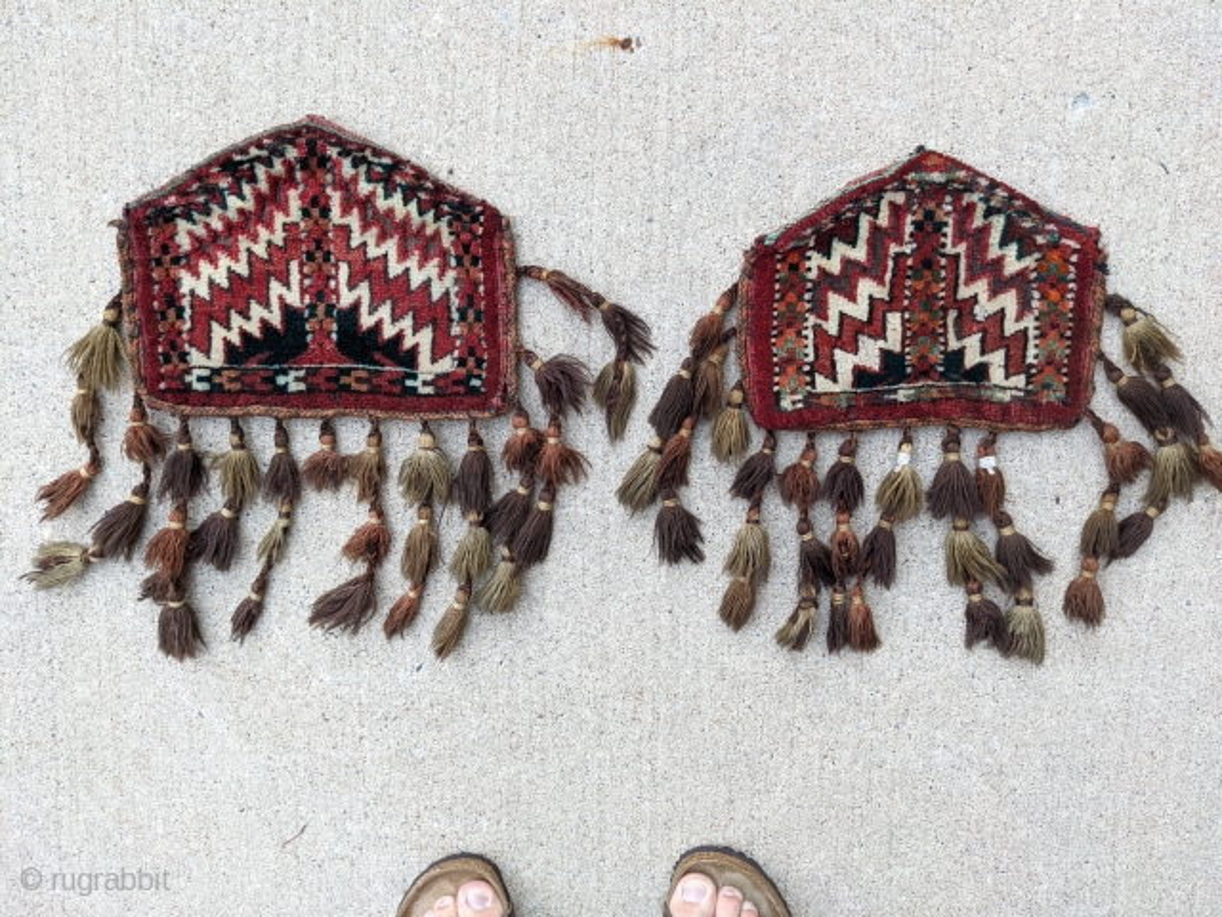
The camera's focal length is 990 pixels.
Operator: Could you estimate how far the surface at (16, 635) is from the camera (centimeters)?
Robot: The surface at (16, 635) sits about 105.2cm away.
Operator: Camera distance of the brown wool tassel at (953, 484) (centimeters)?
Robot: I'd say 98.9cm.
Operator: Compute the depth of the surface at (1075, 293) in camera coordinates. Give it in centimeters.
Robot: Close to 96.6cm.
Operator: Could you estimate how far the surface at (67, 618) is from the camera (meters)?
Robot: 1.052m from the camera.
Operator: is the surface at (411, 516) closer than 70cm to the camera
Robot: no
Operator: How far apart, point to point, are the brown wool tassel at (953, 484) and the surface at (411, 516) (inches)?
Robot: Roughly 21.7in in a straight line.
